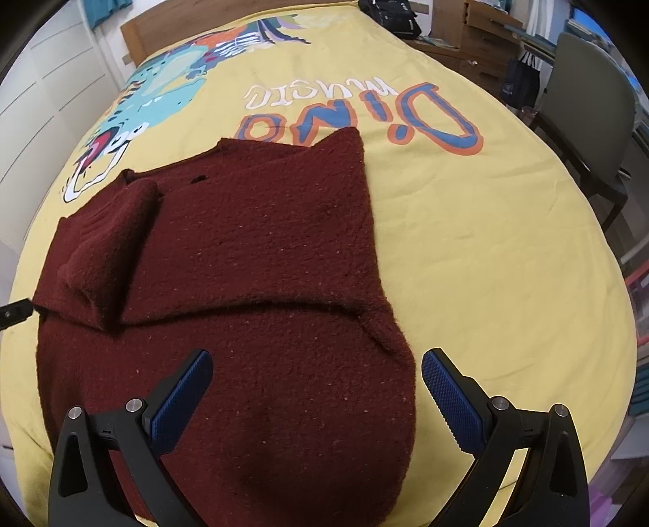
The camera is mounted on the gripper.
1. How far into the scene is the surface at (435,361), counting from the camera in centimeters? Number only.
9.7
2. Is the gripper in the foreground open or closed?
Open, with nothing between its jaws
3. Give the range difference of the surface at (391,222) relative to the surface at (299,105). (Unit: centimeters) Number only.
-10.8
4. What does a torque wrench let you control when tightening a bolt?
How much turning force is applied
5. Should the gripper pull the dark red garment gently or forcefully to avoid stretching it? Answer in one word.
Gently
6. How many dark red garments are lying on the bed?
There is one dark red garment on the bed.
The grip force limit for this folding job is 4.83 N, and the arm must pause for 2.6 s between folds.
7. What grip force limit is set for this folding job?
The grip force limit is 4.83 N.
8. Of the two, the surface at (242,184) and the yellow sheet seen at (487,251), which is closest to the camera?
yellow sheet seen at (487,251)
